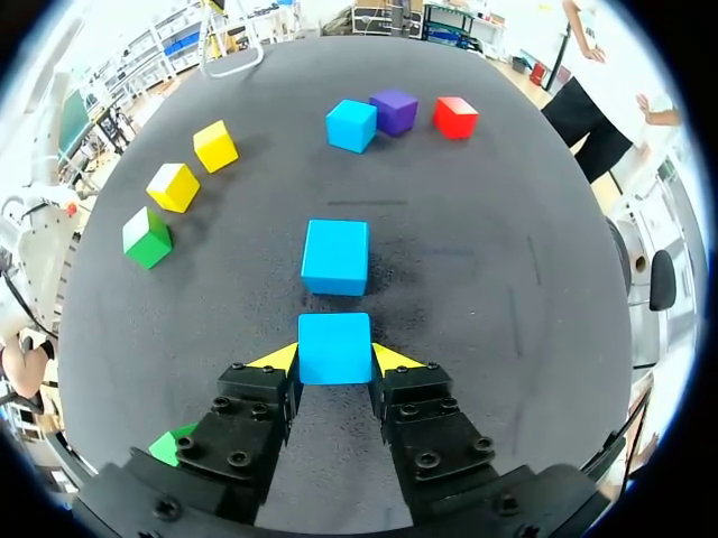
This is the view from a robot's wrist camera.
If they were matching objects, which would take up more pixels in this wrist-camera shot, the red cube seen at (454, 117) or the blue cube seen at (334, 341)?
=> the blue cube
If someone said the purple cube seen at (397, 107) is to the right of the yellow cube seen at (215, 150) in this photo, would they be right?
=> yes
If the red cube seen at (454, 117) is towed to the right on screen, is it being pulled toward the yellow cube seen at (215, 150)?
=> no
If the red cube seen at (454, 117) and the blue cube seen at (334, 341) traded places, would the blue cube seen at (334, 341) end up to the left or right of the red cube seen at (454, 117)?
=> right
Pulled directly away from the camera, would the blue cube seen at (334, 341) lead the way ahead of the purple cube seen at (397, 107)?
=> no
